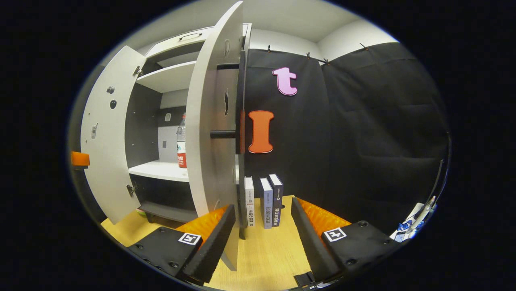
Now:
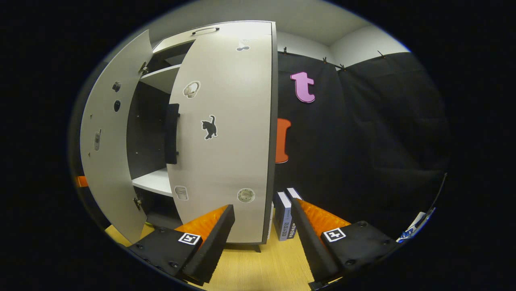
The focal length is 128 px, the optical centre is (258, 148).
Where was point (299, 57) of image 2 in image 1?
[283, 53]
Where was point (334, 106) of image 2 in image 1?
[317, 98]
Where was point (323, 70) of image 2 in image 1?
[305, 65]
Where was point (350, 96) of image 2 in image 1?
[333, 88]
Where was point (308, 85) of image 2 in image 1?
[291, 79]
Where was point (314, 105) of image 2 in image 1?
[296, 97]
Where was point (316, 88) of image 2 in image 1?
[298, 81]
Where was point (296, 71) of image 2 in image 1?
[278, 67]
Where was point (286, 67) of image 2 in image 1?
[268, 64]
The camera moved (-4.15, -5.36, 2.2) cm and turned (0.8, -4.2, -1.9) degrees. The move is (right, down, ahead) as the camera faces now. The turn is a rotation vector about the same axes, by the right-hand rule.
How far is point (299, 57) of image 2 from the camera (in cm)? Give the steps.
In image 1: (283, 53)
Lens distortion: too large to triangulate
Estimated depth ≈ 77.3 cm
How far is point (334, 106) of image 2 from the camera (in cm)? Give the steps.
In image 1: (317, 98)
Lens distortion: too large to triangulate
Estimated depth ≈ 77.9 cm
